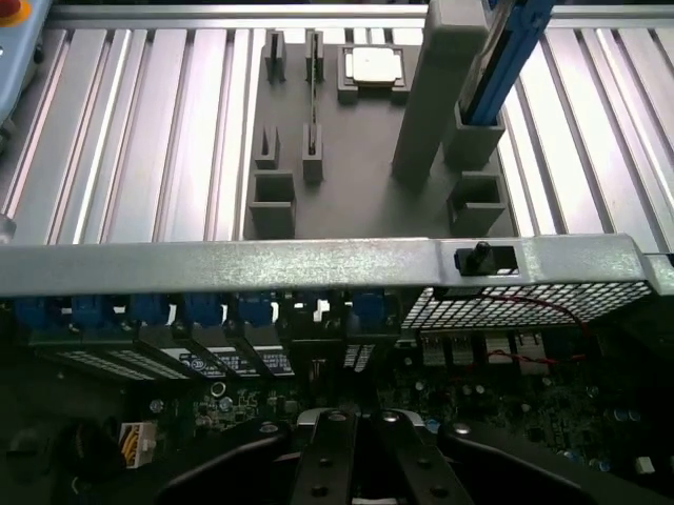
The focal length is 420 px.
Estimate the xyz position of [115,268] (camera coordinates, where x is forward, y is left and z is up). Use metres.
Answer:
(0.125, 0.067, -0.003)

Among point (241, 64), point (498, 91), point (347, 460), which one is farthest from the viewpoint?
point (241, 64)

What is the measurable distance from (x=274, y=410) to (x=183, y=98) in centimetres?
29.1

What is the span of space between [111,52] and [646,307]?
1.566 feet

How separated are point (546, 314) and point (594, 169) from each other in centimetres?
21.0

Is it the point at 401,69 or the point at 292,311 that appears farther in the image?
the point at 401,69

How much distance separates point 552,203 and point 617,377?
0.145 m

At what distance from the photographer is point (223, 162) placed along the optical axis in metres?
0.351

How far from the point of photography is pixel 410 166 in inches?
12.99

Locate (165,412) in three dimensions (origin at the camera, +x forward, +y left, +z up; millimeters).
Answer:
(249, 103, -94)

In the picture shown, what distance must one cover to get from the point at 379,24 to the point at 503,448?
1.437 ft

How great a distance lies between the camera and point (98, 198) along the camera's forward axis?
1.095 feet

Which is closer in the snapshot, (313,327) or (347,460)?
(347,460)

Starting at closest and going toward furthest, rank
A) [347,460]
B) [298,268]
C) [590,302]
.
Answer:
[347,460] → [298,268] → [590,302]

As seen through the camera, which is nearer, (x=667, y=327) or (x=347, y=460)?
(x=347, y=460)

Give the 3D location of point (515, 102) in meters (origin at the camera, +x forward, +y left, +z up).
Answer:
(0.388, -0.169, 0.146)

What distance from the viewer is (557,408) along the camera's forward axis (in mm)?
254

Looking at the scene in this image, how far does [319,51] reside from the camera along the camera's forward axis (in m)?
0.365

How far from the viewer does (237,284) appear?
124mm

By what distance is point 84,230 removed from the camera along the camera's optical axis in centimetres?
32.1

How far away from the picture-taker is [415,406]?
25.2 cm

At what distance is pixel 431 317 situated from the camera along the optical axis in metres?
0.216

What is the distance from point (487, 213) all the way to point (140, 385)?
0.254 m
